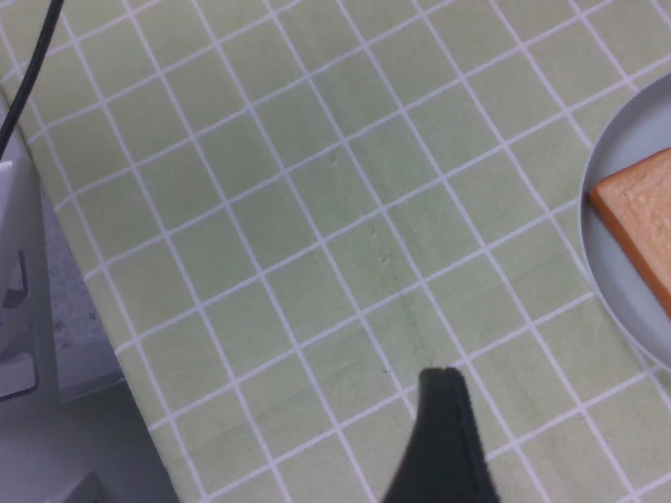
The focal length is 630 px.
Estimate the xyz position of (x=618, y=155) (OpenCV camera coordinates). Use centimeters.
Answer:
(15.6, -5.3, 35.1)

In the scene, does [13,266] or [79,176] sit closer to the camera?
[79,176]

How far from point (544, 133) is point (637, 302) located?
106 mm

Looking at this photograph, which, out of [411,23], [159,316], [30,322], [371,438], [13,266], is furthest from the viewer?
[30,322]

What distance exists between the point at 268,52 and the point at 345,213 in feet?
0.380

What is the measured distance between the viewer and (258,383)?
1.141 ft

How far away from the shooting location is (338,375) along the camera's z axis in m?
0.344

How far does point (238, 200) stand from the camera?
374mm

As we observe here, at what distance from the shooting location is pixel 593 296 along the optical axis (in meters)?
0.338

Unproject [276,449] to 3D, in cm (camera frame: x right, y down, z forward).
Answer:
(-3.2, 10.6, 33.9)

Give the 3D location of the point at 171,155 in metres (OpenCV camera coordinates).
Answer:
(-0.099, -0.058, 0.386)

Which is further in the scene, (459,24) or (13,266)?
(13,266)

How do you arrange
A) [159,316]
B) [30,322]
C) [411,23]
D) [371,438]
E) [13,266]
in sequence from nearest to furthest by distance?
[371,438] < [159,316] < [411,23] < [13,266] < [30,322]

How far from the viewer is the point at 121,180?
38.6 centimetres

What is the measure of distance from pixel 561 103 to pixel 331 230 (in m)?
0.151

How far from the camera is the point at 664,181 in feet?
1.073

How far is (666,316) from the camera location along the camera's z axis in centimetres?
32.9

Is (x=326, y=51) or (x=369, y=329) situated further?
(x=326, y=51)

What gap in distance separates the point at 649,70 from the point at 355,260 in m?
0.200

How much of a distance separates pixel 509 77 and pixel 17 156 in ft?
0.985

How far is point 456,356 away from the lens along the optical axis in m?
0.339

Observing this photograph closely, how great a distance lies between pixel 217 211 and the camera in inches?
14.74

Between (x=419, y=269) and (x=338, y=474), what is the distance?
0.118m
